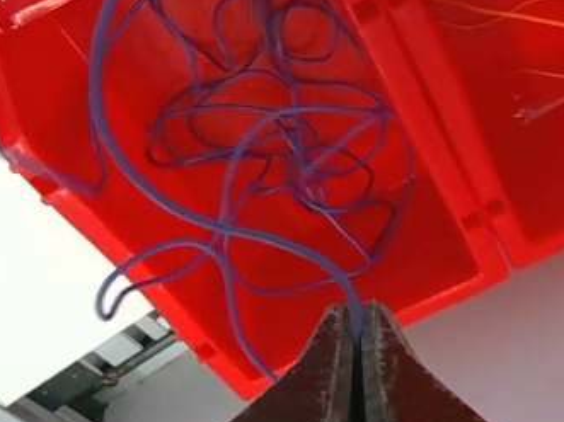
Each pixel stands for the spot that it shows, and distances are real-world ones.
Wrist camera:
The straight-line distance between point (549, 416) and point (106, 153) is 19.0 cm.
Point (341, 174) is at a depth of 32.4 cm.
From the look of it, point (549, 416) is 27.0 cm from the camera.
